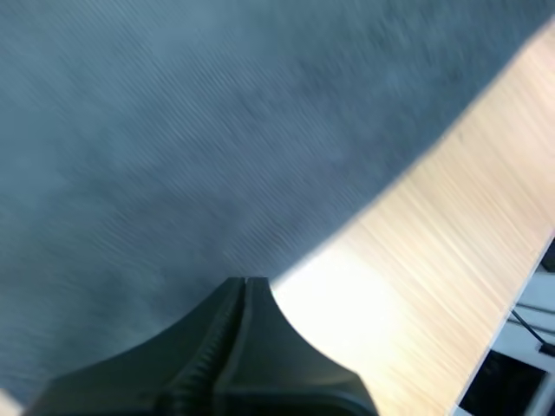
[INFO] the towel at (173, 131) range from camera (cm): 15
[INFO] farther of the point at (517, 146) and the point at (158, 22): point at (517, 146)
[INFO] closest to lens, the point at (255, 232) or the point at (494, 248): point at (255, 232)
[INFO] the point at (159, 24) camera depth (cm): 15
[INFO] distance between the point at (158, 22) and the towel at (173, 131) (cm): 5
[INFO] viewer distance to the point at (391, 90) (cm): 19
